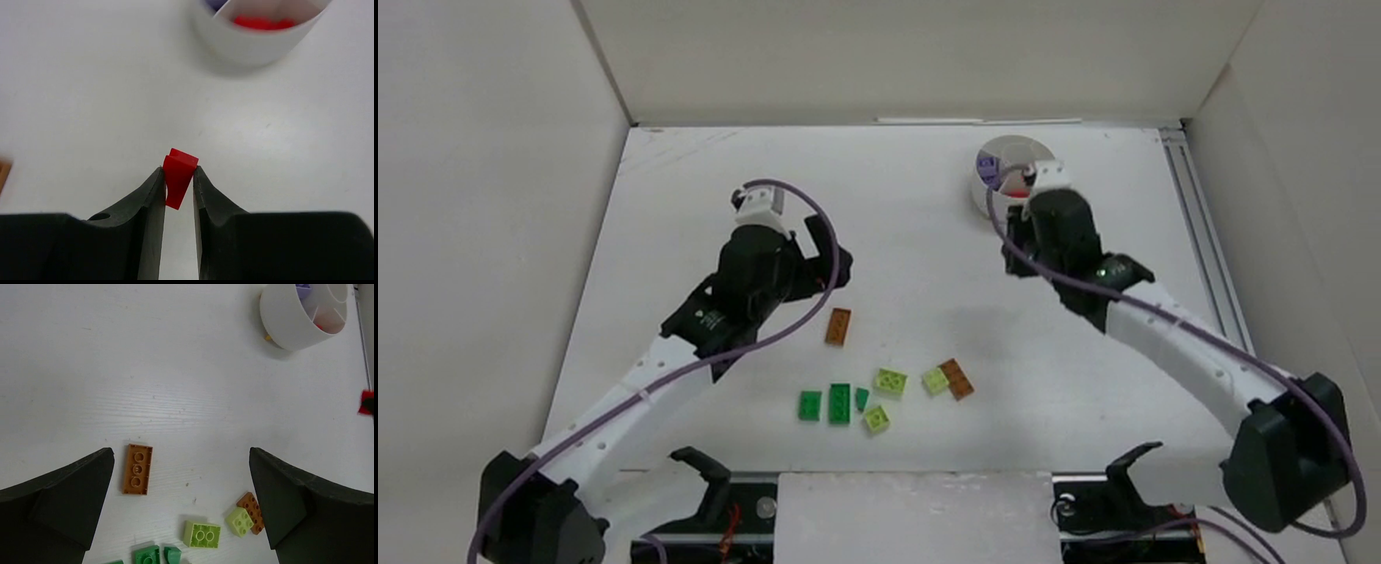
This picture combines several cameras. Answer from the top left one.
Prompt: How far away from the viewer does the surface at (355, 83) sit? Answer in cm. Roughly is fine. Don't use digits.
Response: Twenty-nine centimetres.

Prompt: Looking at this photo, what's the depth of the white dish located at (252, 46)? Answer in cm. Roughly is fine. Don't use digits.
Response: Twenty-four centimetres.

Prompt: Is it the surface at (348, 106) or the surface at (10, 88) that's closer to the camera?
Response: The surface at (348, 106).

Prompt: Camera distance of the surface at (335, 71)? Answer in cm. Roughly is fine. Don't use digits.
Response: Twenty-nine centimetres.

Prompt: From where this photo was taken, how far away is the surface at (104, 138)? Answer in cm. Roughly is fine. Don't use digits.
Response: Thirty-one centimetres.

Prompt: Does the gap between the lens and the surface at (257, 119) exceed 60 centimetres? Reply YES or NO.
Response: NO.

